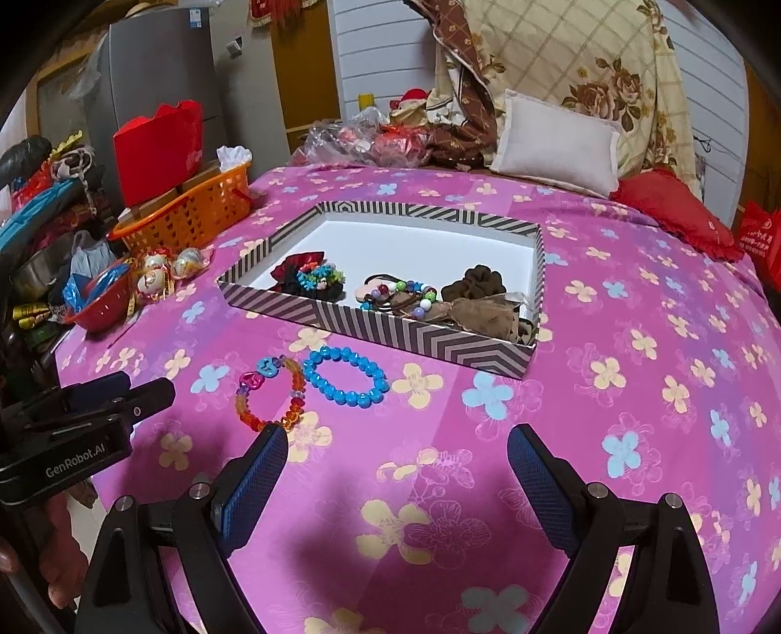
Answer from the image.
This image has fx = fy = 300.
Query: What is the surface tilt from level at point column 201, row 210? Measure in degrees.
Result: 82 degrees.
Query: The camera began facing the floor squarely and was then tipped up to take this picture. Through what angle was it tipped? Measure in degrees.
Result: 49 degrees.
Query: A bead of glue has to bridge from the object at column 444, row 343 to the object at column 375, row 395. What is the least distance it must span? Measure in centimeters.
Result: 1.4 centimetres.
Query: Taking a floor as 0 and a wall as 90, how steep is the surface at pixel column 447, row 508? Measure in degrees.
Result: 0 degrees.
